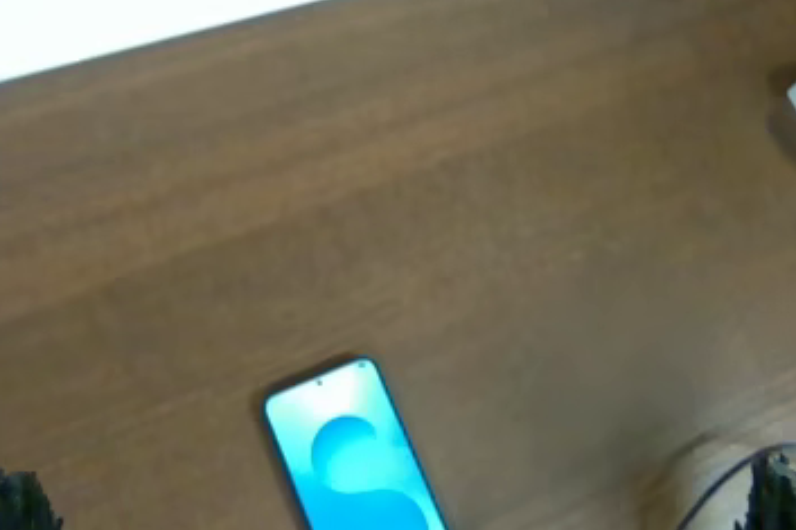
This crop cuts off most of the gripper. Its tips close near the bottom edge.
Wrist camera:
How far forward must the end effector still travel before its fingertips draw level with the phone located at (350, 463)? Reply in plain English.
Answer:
In the pointing direction, the distance still to close between the jaws and the phone located at (350, 463) is 26.7 centimeters.
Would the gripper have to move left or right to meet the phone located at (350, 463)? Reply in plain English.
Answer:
Relative to the gripper, the phone located at (350, 463) is on the left.
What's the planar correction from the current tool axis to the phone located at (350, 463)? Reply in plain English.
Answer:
To line the gripper up with the phone located at (350, 463) in its own frame, it should move 3.3 centimeters left and 23.4 centimeters down.
